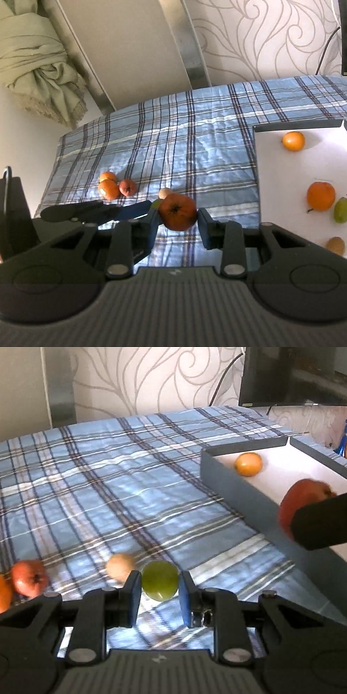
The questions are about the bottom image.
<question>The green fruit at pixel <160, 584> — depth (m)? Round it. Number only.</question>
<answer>0.15</answer>
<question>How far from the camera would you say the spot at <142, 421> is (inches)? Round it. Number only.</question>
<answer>18</answer>
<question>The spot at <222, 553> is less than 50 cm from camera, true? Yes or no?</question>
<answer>yes</answer>
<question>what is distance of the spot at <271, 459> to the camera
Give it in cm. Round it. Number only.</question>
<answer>36</answer>
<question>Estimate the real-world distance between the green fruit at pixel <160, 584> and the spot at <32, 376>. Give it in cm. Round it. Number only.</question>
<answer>46</answer>
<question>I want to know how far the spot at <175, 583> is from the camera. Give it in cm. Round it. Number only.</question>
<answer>16</answer>
